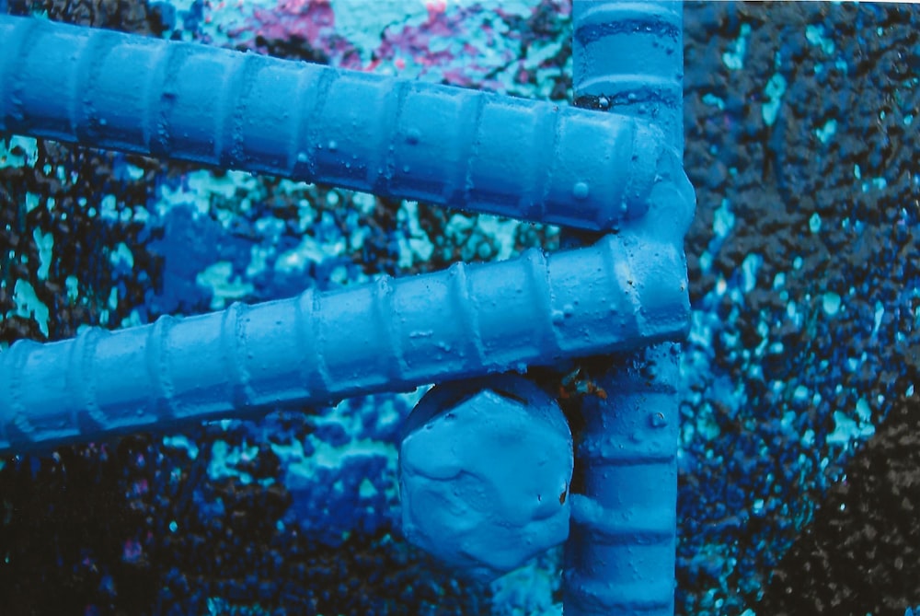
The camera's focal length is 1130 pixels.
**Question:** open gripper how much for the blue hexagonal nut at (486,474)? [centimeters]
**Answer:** 1.9 cm

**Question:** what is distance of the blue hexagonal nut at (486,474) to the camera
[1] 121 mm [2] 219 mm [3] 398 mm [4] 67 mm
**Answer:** 1

